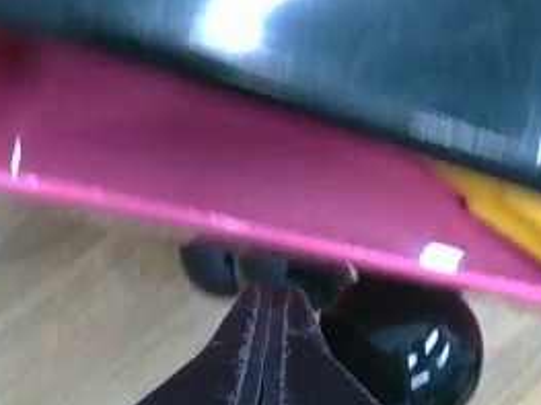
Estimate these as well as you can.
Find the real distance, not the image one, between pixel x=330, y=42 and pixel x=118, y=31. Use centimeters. It's about 2.9 cm.
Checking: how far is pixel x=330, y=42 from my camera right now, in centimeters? I'd say 11.1 cm.
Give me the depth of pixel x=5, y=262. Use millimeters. It's roughly 268 mm from the lens.
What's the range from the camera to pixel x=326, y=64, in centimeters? It's roughly 11.1 cm from the lens.
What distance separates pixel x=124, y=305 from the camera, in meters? Pixel x=124, y=305 sits about 0.281 m away.
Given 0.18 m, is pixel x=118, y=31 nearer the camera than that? Yes.
